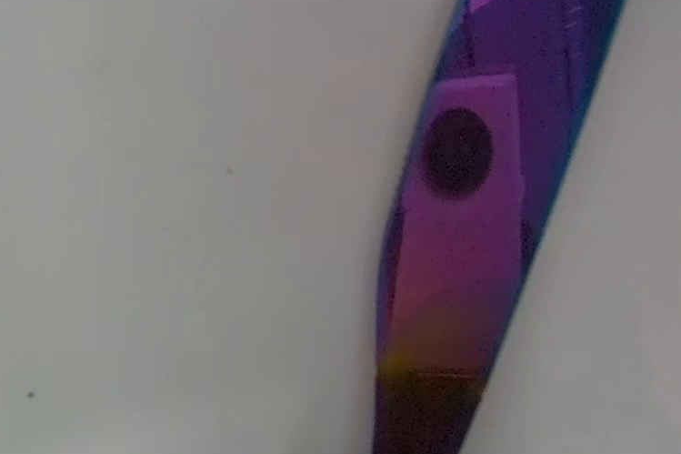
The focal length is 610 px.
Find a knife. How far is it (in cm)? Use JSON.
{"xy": [459, 222], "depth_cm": 7.9}
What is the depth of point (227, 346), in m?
0.087
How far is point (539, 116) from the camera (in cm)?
7.5
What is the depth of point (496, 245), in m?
0.079
